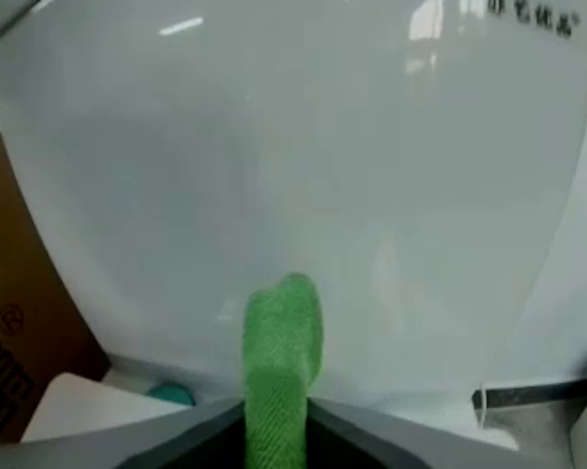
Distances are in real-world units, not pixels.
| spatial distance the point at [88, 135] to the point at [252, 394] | 15.3 centimetres |
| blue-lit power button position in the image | Not in frame |
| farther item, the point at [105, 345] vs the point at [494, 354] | The point at [105, 345] |
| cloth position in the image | [277, 450] |
